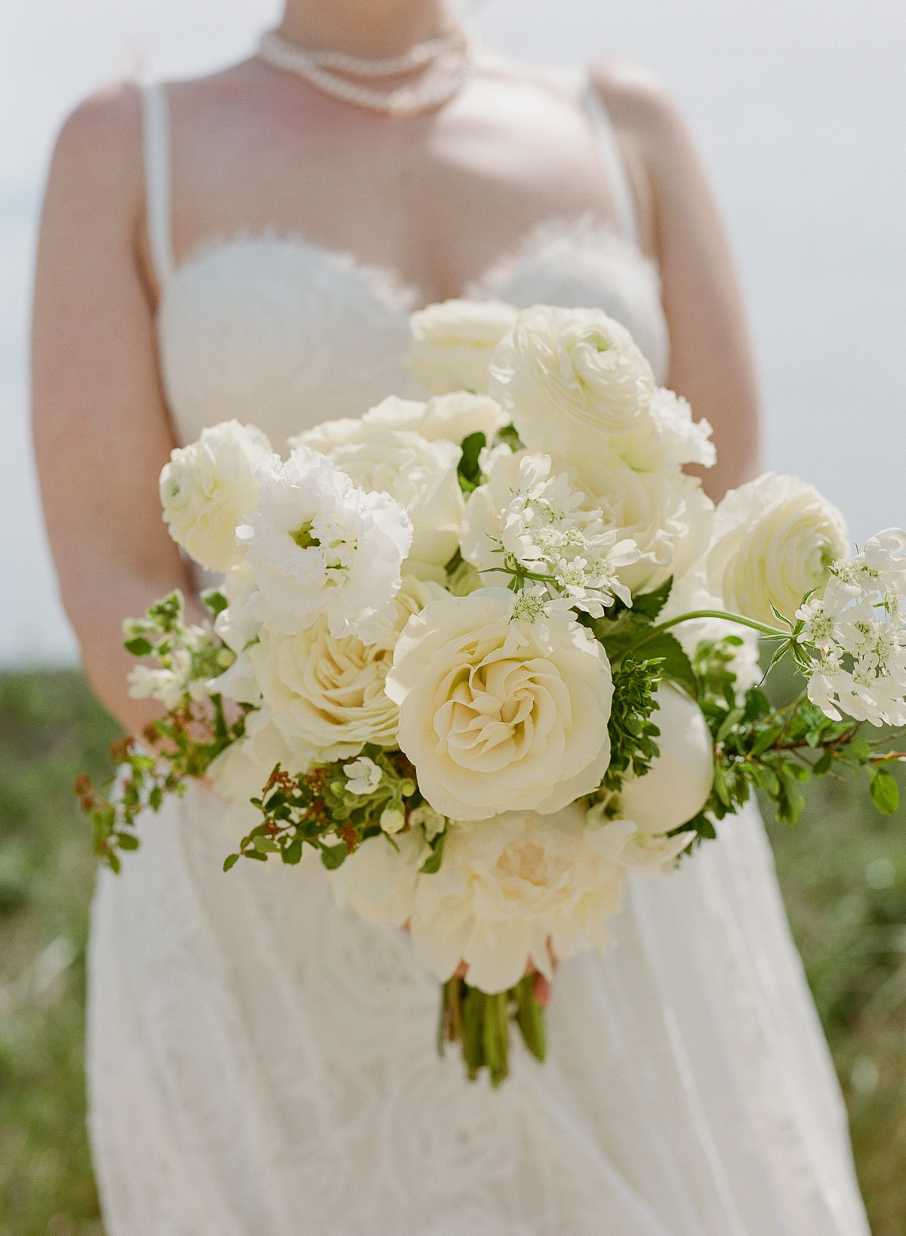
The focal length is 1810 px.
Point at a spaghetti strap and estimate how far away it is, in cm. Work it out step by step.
Pixel: (157, 178)
Edge pixels: (152, 84), (162, 287)
Span in the image = sqrt((162 - 152)^2 + (287 - 84)^2) = 203 px
Actual span ≈ 11.6 cm
Distance from the camera = focal length * actual span / span in the image = 1810 * 11.6 / 203 = 103.4 cm
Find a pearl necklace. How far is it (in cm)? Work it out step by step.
Pixel: (360, 67)
Edge pixels: (258, 54), (469, 77)
Span in the image = sqrt((469 - 258)^2 + (77 - 54)^2) = 212 px
Actual span ≈ 12.7 cm
Distance from the camera = focal length * actual span / span in the image = 1810 * 12.7 / 212 = 108.4 cm
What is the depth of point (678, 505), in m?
0.73
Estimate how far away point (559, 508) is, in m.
0.69
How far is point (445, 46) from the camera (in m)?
1.11
